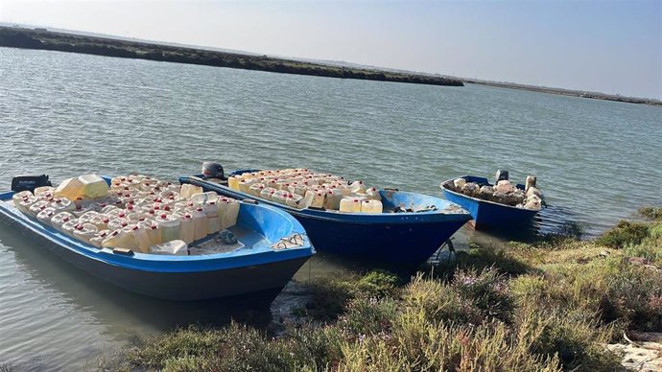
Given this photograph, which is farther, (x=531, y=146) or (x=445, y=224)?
(x=531, y=146)

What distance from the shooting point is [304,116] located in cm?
3622

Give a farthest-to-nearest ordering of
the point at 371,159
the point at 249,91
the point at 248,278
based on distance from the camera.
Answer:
the point at 249,91
the point at 371,159
the point at 248,278

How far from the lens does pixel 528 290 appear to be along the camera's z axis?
785cm

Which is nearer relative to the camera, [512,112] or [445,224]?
[445,224]

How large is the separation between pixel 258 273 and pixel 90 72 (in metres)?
47.0

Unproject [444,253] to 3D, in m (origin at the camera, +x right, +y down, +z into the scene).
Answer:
(2.75, 1.63, 12.57)

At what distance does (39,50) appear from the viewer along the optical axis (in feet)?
227

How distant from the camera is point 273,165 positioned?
2070 centimetres

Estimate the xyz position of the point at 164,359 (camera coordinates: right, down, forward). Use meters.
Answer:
(-2.18, 2.27, 6.82)

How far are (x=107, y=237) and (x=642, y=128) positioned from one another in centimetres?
7551

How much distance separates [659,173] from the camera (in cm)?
3162

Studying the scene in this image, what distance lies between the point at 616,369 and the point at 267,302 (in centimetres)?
514

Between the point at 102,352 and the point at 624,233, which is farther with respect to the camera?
the point at 624,233

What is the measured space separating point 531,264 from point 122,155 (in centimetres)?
1492

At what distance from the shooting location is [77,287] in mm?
9227

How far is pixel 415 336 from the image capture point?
17.7ft

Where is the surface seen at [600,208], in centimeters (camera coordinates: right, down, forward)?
(1038, 87, 2006)

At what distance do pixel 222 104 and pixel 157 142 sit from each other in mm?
14963

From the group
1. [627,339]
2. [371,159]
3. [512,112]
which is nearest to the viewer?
[627,339]

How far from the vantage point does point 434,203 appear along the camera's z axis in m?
11.7

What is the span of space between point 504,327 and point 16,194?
9.65 meters

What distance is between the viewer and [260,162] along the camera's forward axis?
21000 mm
